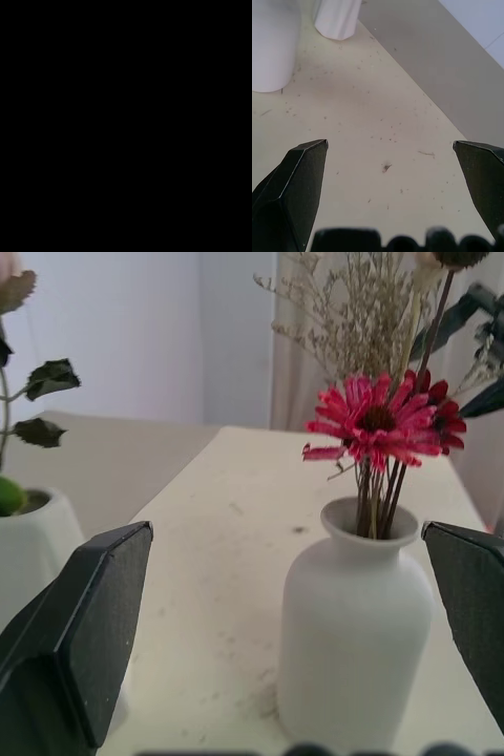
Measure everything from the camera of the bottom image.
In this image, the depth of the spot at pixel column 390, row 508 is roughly 20cm.
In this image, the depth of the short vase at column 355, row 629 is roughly 19cm.
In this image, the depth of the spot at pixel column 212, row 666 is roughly 29cm.
